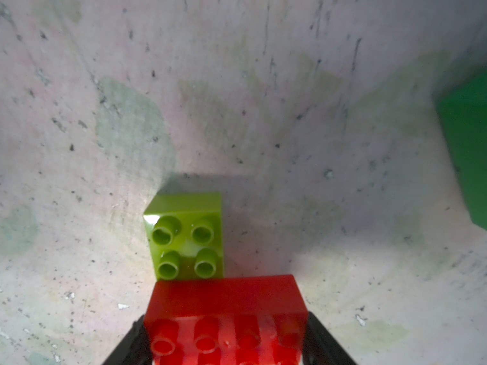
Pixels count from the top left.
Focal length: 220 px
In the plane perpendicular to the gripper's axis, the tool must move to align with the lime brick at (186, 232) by 14 millimetres left and 39 millimetres up.
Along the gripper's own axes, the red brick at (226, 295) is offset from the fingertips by 2 millimetres right, 18 millimetres up and 2 millimetres back.
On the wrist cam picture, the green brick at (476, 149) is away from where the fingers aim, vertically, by 67 millimetres up.
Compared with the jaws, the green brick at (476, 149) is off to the right.
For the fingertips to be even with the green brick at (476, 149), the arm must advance 20 millimetres.
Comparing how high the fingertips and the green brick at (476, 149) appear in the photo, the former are lower.
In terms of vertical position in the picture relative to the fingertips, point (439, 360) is further down.
